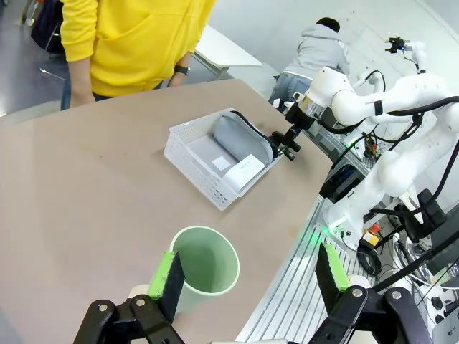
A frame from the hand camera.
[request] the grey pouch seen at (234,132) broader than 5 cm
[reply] yes
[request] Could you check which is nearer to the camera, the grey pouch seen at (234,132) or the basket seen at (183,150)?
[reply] basket
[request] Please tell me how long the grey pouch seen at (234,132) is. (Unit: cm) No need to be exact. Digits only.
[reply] 18
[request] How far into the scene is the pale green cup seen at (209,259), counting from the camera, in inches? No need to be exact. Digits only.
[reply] 13
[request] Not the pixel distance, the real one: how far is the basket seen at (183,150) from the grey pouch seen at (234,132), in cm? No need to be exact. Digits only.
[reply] 20
